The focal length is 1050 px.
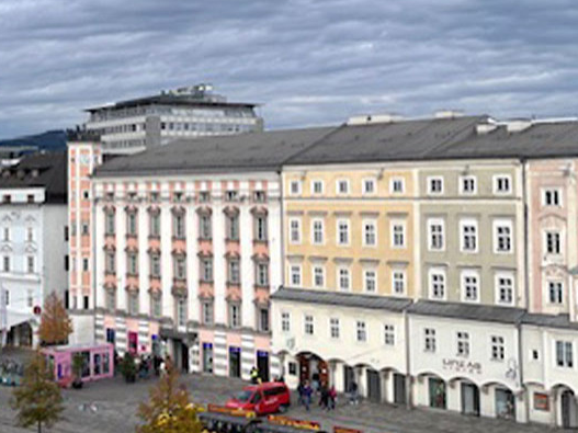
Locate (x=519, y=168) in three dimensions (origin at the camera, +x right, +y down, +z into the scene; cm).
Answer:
(1154, -241, 5590)

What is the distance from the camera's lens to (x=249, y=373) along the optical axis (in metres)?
68.1

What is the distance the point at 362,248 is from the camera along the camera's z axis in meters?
62.8

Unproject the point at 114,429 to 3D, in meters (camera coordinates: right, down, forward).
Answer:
(-8.77, 10.78, 52.28)

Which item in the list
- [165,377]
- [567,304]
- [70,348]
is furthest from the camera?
[70,348]

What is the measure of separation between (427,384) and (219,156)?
2386cm

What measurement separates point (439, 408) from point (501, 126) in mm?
16146

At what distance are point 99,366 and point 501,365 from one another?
1077 inches

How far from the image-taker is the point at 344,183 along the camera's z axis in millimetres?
63566

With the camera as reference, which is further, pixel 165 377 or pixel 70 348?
pixel 70 348

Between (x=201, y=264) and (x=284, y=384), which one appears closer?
(x=284, y=384)

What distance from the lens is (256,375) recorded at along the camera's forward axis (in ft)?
213

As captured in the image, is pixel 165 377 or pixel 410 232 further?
pixel 410 232

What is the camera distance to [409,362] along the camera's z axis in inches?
2325

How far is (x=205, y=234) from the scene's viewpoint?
234ft

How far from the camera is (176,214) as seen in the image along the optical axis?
73020 millimetres

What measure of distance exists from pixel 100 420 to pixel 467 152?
2421cm

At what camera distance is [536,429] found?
5307 centimetres

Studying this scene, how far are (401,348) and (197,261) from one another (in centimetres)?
1773

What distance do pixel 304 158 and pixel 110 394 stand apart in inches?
744

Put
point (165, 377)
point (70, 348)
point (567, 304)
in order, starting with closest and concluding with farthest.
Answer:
point (165, 377), point (567, 304), point (70, 348)

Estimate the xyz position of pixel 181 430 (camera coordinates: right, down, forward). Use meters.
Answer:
(-3.84, 7.69, 37.43)

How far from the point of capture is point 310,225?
215 ft
